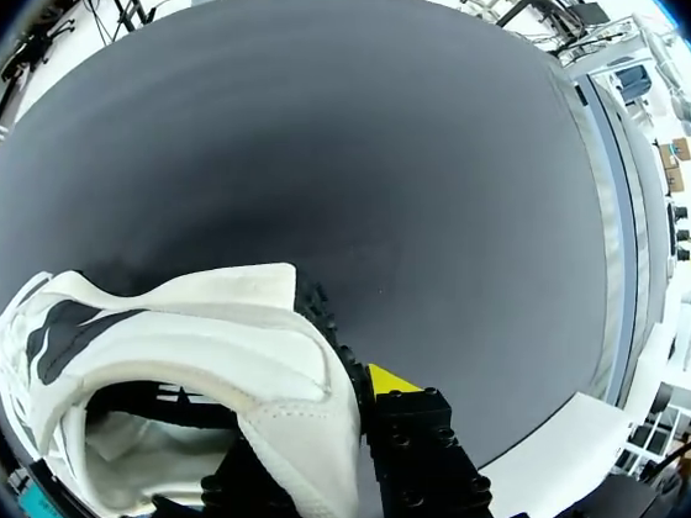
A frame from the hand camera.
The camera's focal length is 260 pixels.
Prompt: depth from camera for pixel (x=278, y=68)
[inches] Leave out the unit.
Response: 7.3

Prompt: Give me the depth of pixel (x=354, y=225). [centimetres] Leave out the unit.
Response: 19.8

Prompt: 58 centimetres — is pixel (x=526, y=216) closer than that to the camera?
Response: yes

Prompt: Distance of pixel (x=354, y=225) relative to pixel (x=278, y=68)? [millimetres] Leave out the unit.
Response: 164

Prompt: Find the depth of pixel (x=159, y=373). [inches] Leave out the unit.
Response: 2.4

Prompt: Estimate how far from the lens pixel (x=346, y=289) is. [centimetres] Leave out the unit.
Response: 19.6

